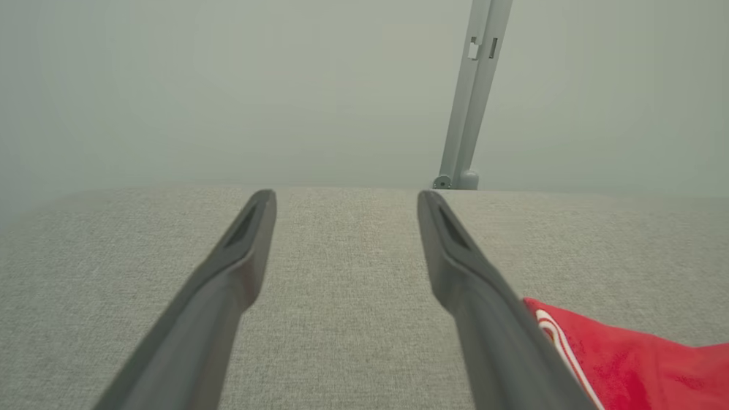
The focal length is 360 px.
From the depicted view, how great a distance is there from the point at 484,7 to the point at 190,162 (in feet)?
1.950

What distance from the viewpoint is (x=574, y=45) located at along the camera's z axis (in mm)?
628

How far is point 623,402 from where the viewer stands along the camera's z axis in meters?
0.185

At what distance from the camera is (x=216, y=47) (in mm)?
563

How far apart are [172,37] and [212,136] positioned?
0.180 m

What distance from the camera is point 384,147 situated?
690 millimetres

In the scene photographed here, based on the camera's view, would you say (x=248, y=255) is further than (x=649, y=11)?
No

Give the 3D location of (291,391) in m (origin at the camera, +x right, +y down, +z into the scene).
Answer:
(-0.040, 0.102, 0.198)

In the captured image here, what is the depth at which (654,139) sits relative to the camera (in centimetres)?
74.2

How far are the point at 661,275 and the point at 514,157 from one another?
46.1 cm

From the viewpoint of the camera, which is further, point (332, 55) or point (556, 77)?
point (556, 77)

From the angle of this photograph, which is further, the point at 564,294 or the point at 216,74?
the point at 216,74

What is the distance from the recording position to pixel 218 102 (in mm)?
612

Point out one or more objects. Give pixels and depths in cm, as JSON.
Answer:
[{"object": "grey metal post", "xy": [478, 63], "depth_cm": 63.1}, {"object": "garment", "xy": [673, 384], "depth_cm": 19.5}]

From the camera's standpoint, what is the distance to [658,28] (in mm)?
623

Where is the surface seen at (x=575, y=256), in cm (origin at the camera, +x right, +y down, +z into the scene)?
(18.0, 4.3, 32.1)

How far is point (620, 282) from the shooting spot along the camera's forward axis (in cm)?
29.6
